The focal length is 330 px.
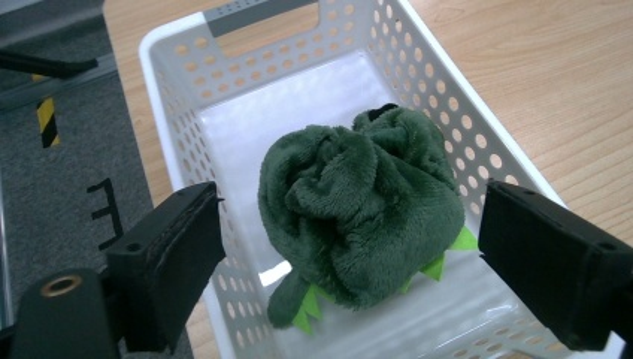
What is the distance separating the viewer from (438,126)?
0.720 feet

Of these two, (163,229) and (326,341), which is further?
(326,341)

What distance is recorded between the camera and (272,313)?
20.3 centimetres

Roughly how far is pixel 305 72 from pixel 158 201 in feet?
0.519

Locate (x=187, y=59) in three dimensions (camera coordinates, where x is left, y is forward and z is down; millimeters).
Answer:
(91, 226, -85)

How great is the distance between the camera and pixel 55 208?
2.938 feet

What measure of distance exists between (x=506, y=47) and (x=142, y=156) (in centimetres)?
32.6

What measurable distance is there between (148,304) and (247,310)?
0.126m

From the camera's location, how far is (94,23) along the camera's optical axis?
1.135 meters

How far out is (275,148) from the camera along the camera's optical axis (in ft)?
0.611

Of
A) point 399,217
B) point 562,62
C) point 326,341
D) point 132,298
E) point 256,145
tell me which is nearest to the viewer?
point 132,298

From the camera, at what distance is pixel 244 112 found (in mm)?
268

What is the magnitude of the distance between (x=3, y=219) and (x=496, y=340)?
120.4 centimetres

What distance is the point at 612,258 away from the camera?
60 mm

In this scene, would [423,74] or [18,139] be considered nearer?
[423,74]

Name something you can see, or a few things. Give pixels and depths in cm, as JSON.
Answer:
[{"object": "green plush toy", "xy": [359, 202], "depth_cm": 14.2}]

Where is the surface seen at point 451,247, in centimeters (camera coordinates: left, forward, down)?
(-7.5, 18.0, 3.8)

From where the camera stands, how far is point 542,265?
0.074 metres
